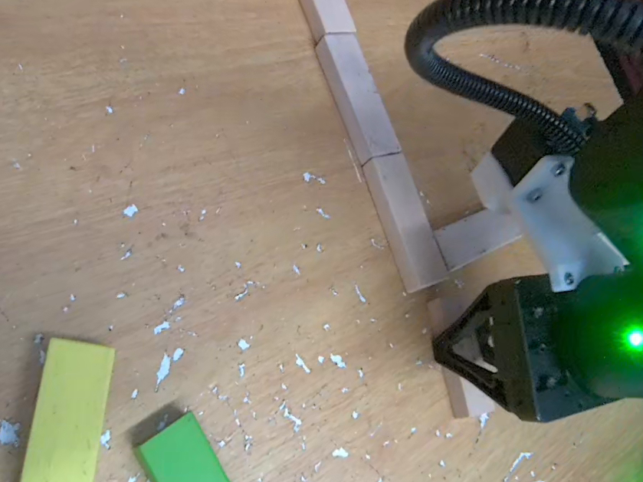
Need depth of the coloured planks at (58,452) from the camera. A rough figure will do. Answer in a sentence. Answer: The depth is 8 inches.
which is nearer, the point at (86,330) or the point at (339,332)
Answer in a sentence. Answer: The point at (86,330) is the nearer one.
Could you estimate how far the point at (198,398) is from the camera? A rough figure will do. Tell me briefly. Answer: Depth: 10 inches.
At what distance from the camera does the point at (83,210) appear? A rough figure will do. Tell me briefly. Answer: Looks like 10 inches.
Report the depth value at the point at (375,367). A rough figure will do. Answer in a sentence. Answer: I'd say 13 inches.
